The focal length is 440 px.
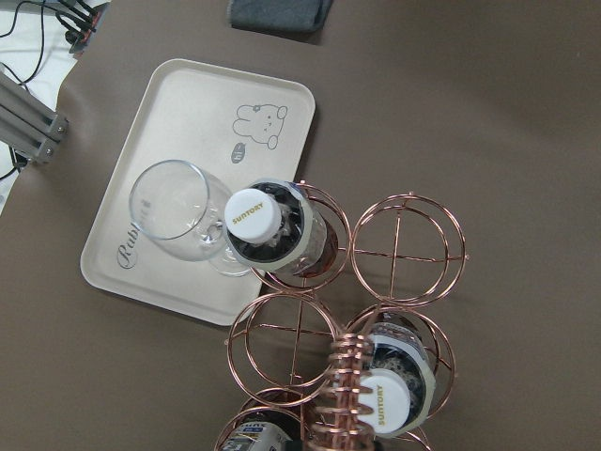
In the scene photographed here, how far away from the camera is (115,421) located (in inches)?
19.29

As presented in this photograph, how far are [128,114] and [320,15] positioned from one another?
0.284 meters

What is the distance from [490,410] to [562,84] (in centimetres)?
38.7

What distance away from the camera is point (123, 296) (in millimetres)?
521

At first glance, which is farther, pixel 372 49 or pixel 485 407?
pixel 372 49

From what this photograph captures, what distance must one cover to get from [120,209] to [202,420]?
27.1 cm

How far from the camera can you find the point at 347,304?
19.39 inches

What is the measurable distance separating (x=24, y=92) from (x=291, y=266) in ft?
1.359

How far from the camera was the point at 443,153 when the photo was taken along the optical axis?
520 mm

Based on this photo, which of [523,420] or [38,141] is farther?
[38,141]

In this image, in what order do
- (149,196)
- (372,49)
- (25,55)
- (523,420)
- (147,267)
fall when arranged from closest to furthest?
(149,196), (523,420), (147,267), (372,49), (25,55)

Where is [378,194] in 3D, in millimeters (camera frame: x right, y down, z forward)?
(92, -39, 517)

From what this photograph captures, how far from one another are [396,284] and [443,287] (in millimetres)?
51

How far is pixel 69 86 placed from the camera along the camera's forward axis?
1.944 ft

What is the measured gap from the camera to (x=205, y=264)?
51.9 cm

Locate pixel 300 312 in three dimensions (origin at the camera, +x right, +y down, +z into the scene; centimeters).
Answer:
(-0.1, 9.5, 49.2)

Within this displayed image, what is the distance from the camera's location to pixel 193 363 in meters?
0.495

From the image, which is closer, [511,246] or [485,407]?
[485,407]

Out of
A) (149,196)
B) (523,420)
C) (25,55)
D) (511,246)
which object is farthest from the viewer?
(25,55)

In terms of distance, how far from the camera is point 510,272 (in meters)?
0.482

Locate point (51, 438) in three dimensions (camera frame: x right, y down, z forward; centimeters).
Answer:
(-28.3, 23.9, 49.3)

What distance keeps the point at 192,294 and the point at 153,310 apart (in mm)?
49

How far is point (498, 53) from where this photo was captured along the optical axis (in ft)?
1.773
